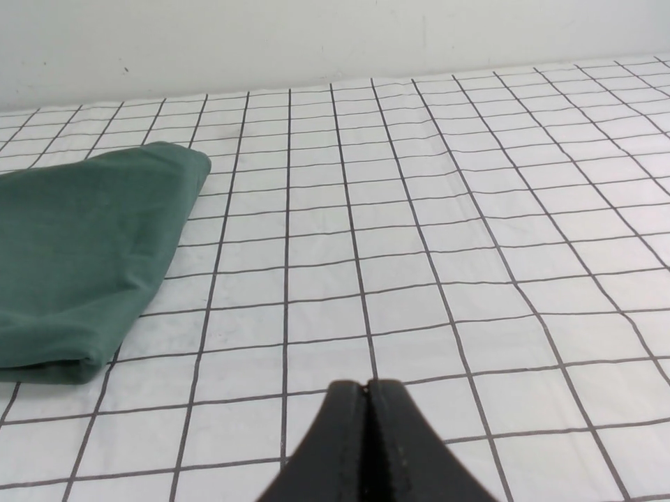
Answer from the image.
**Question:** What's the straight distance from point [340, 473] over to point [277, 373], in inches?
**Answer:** They're about 10.4in apart.

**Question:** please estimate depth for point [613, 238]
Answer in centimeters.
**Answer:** The depth is 43.1cm.

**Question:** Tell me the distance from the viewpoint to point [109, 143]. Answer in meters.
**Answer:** Around 0.632m.

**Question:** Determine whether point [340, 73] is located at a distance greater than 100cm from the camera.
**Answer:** nope

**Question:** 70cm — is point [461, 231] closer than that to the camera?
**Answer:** yep

